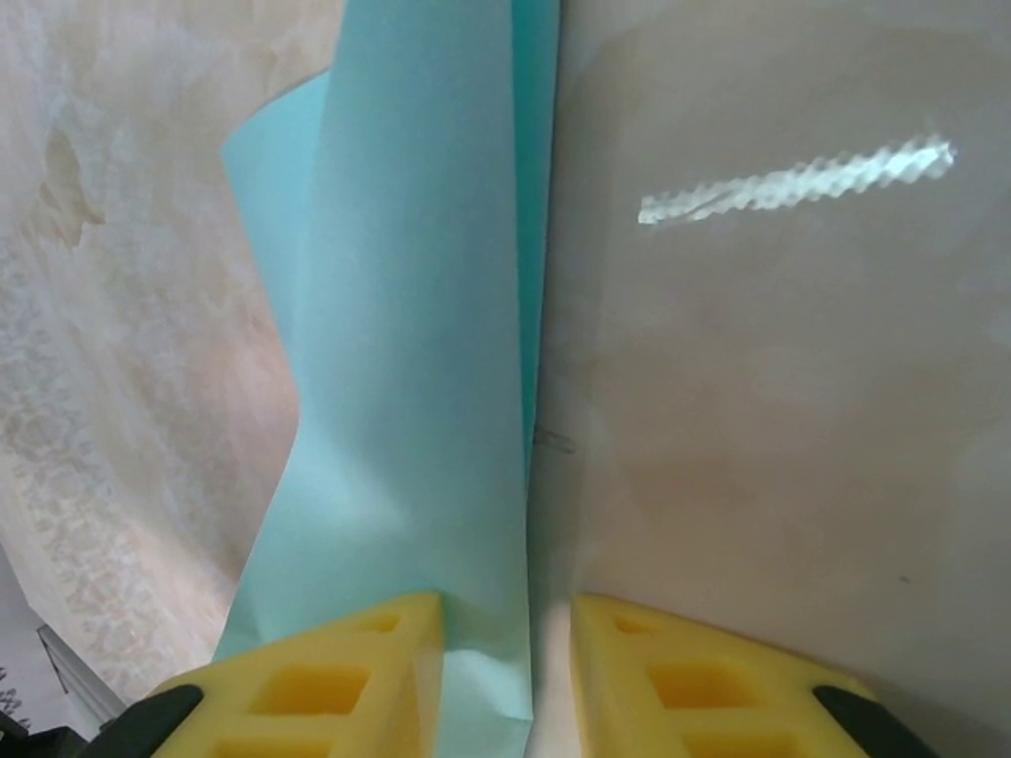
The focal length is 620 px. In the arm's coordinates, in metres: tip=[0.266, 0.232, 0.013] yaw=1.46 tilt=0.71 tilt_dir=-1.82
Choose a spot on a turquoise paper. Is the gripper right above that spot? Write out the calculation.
Turquoise paper: at (376, 174)
Spot straight below the gripper: (526, 607)
Error right in the image ~ -0.019 m
Error up in the image ~ 0.063 m
Image right, in the arm's axes = (cos(yaw), sin(yaw)) = (cos(1.46), sin(1.46)) = (0.111, 0.994)
Image up, in the arm's axes = (-sin(yaw), cos(yaw)) = (-0.994, 0.111)
Move = error right * image right + error up * image up = -0.019 * (0.111, 0.994) + 0.063 * (-0.994, 0.111) = (-0.065, -0.012) m
New position = tip + move = (0.266, 0.232) + (-0.065, -0.012) = (0.201, 0.220) m
Length of the move = sqrt((-0.065)**2 + (-0.012)**2) = 0.066 m
Lined up (within 0.02 m)? 0.066 >= 0.02, so no
